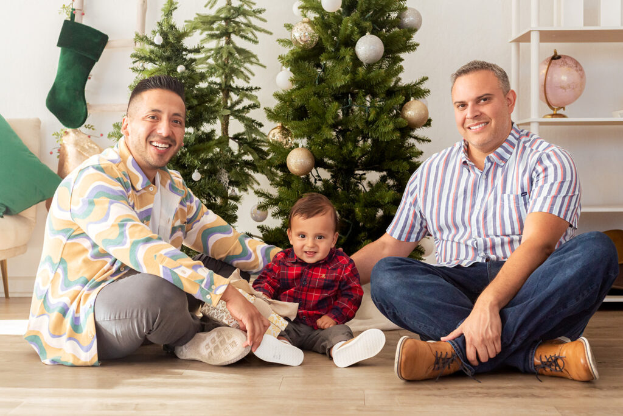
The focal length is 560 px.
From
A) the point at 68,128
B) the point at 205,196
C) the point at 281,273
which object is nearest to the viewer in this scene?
the point at 281,273

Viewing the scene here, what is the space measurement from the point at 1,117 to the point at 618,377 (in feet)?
9.35

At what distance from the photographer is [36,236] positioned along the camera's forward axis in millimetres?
3057

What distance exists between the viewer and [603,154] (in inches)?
114

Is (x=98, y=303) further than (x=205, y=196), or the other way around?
(x=205, y=196)

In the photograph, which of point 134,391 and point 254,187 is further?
point 254,187

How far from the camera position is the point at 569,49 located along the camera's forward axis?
2861 millimetres

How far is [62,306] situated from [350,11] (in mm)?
1555

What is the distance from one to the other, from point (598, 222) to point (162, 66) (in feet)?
7.48

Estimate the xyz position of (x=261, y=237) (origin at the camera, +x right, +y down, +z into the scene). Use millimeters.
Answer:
(-221, 131, 2445)

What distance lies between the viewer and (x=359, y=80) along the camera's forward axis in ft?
7.04

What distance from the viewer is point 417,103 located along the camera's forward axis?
2.16 m

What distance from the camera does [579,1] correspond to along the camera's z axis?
256 cm

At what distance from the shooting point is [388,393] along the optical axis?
124 cm

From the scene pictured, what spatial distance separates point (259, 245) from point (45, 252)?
664 millimetres

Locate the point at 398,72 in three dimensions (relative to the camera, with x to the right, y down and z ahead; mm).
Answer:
(346, -538, 2201)

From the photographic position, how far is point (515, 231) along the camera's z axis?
5.16ft

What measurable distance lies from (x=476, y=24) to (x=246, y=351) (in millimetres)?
2243

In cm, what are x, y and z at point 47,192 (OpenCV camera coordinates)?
(-128, -7, 269)

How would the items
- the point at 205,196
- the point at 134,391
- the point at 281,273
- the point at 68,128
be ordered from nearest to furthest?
1. the point at 134,391
2. the point at 281,273
3. the point at 205,196
4. the point at 68,128

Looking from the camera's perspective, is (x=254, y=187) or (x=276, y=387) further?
(x=254, y=187)

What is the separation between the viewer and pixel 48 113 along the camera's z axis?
10.0 feet

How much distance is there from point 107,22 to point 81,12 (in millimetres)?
134
